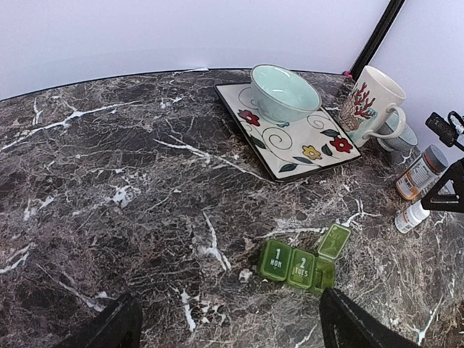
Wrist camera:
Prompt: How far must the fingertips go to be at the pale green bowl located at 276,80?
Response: 37.7 cm

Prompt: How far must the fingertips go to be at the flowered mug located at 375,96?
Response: 39.5 cm

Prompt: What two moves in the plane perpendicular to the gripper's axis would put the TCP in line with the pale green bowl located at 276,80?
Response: right 8.0 cm, then up 7.3 cm

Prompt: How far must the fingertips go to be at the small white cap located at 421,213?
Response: 36.1 cm

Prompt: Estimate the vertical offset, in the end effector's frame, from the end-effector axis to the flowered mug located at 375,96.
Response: up 6.6 cm

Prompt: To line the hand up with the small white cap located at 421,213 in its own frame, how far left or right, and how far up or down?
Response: right 29.6 cm, then down 8.7 cm

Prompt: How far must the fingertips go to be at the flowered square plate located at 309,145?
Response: 33.7 cm

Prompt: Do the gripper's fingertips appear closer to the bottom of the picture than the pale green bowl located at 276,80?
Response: yes

